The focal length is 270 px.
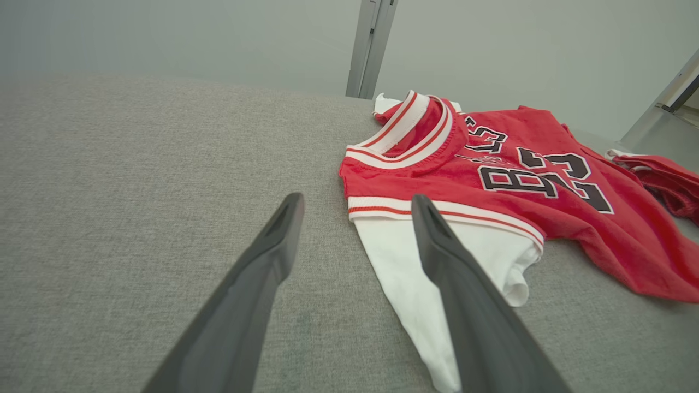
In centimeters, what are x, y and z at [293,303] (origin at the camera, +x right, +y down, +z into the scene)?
(-3.3, 6.8, 15.2)

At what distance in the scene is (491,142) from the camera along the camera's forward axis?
311mm

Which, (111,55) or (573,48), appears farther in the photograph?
(573,48)

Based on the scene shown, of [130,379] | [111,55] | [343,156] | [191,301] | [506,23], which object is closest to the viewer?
[130,379]

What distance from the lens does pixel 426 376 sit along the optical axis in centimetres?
14.0

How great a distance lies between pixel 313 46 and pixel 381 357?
2.090 ft

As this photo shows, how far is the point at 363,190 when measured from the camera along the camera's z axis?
215 mm

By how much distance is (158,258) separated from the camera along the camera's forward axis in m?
0.154

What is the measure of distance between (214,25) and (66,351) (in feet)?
2.074

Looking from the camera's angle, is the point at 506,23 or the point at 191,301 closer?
the point at 191,301

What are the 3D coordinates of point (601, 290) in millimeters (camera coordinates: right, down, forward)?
(201, 84, 202)

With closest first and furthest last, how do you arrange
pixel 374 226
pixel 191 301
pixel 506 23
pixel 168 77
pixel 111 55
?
pixel 191 301 < pixel 374 226 < pixel 168 77 < pixel 111 55 < pixel 506 23

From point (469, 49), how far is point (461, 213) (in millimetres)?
624

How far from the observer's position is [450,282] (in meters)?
0.071

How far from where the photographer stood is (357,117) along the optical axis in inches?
13.30

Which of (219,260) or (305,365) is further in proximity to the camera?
(219,260)

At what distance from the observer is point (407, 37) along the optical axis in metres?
0.627

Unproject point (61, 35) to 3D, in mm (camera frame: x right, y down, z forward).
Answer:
(-618, -323, 522)

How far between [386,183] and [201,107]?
0.220 m

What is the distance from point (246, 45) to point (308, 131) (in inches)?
17.44

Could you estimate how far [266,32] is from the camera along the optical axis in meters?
0.579

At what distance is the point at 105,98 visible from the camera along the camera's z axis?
273 millimetres

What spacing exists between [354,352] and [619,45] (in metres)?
1.051
